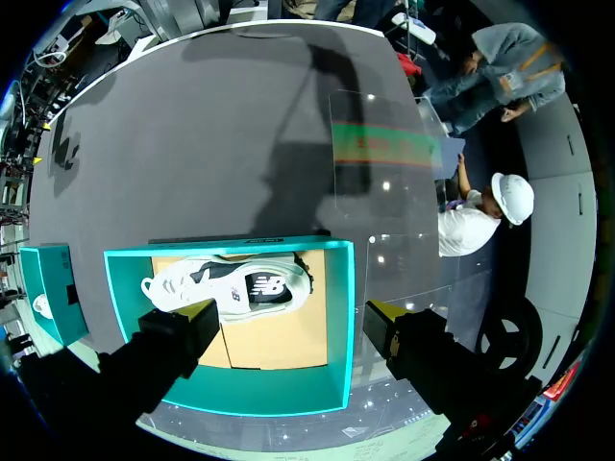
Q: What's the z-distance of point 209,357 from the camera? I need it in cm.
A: Roughly 35.0 cm.
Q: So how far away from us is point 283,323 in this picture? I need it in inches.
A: About 14.5 in.
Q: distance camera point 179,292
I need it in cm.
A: The depth is 27.1 cm.
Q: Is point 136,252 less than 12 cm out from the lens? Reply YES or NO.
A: NO
